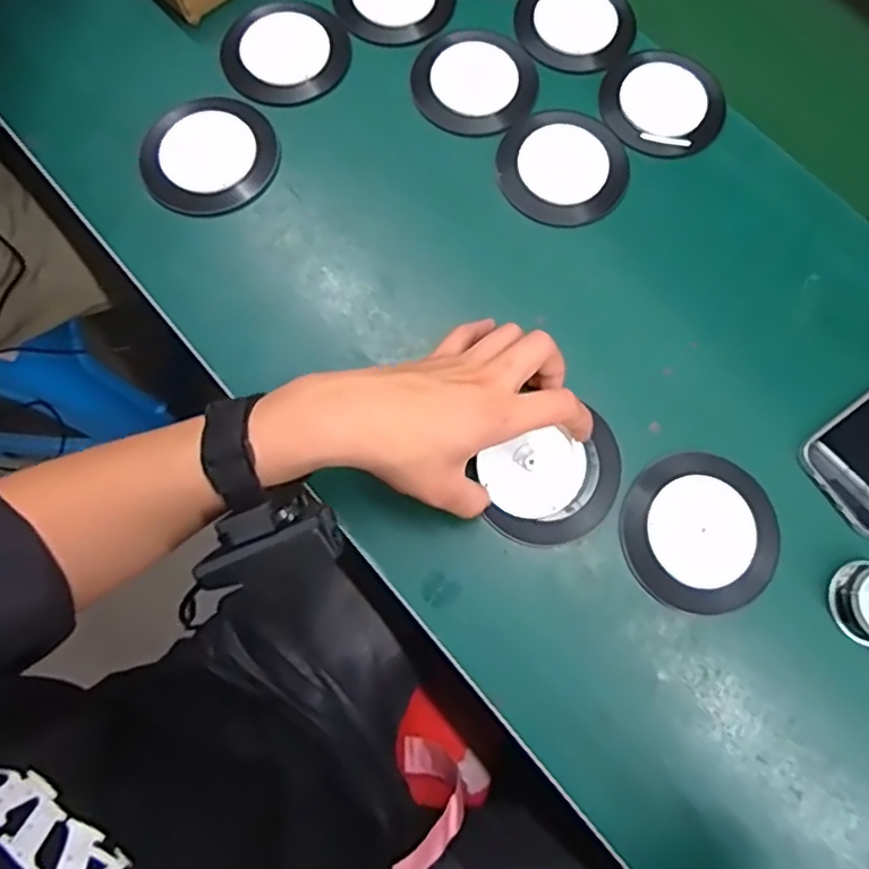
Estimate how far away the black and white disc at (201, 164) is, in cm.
50.8
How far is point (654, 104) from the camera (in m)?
0.533
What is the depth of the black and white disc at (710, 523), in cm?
43.3
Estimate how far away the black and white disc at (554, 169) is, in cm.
51.6
